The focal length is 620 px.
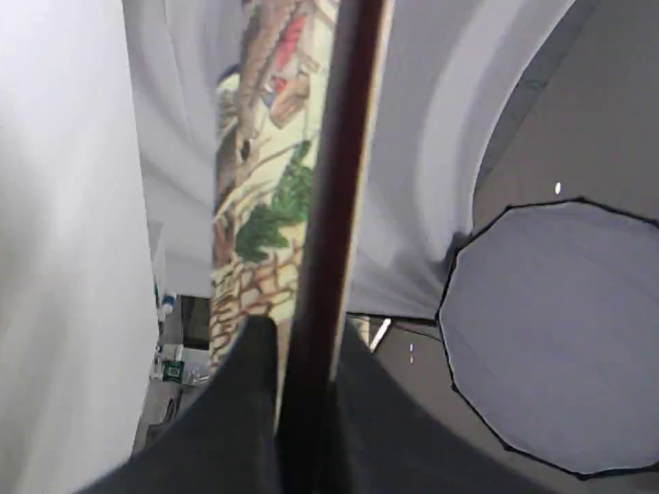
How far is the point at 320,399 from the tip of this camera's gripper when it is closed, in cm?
3.2

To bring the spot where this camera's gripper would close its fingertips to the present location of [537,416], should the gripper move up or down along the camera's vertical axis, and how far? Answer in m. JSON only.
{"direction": "down", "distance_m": 0.443}

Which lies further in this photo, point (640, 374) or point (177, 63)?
point (640, 374)

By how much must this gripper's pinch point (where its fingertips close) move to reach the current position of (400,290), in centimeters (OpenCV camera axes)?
(24.6, 12.4, 200.7)

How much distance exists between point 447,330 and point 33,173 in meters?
1.768

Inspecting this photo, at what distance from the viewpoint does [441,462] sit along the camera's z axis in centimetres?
7.0

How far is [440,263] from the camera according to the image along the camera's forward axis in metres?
2.040

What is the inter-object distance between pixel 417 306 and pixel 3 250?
6.582 feet

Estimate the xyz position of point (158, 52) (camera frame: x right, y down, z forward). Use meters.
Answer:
(-0.403, -0.460, 1.418)

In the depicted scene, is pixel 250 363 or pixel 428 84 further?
pixel 428 84

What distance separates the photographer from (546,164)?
3.496 m

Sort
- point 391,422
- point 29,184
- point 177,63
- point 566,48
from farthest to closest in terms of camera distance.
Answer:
point 566,48 → point 177,63 → point 29,184 → point 391,422

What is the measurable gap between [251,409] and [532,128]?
3735 millimetres

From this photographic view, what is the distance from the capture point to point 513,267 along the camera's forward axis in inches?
79.59

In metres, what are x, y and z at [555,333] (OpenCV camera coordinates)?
(0.658, 0.250, 1.902)

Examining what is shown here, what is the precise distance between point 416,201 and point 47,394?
1.534 metres

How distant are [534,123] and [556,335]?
6.483 ft

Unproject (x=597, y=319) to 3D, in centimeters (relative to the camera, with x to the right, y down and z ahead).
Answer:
(78.4, 21.0, 191.3)

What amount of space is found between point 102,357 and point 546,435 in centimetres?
156.3

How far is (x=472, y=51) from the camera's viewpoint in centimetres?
141.3

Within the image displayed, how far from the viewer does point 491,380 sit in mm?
1864

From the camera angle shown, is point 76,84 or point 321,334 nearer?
point 321,334

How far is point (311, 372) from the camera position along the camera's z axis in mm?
95

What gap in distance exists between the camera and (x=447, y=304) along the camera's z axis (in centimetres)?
198.2

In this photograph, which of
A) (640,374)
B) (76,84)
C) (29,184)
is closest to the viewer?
(29,184)

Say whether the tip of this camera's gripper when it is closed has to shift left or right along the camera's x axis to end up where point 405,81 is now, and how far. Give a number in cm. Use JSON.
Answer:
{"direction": "right", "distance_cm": 18.7}

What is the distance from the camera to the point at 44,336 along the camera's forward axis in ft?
1.070
